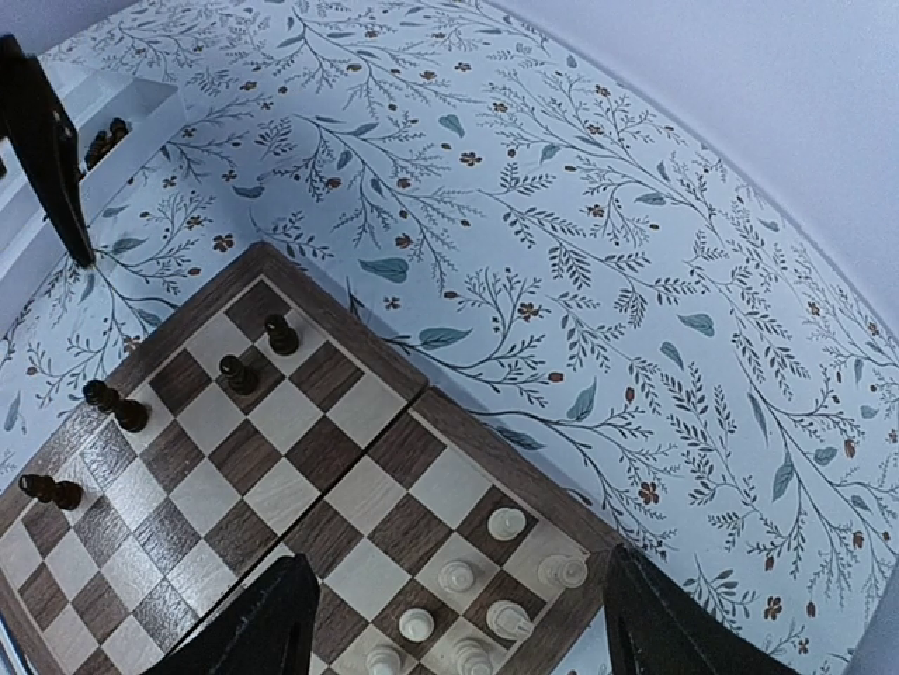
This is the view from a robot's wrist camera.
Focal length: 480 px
The camera is separated from the dark brown chessman at (283, 336) by 241mm.
Seen from the wrist camera, the dark brown chessman at (283, 336) is offset from the fingertips by 89mm to the left.
